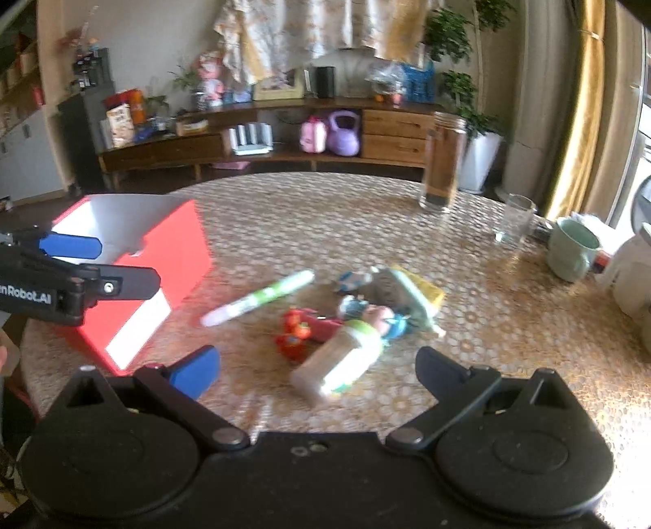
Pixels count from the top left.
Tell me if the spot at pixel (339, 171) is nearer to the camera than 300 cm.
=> yes
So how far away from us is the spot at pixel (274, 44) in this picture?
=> 143 cm
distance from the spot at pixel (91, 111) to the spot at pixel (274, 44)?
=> 150 cm
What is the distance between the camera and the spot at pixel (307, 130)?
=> 158 cm
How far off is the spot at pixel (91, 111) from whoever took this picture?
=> 157 cm
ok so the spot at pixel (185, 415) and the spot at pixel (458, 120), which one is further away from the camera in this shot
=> the spot at pixel (458, 120)
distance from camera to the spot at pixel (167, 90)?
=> 174 cm
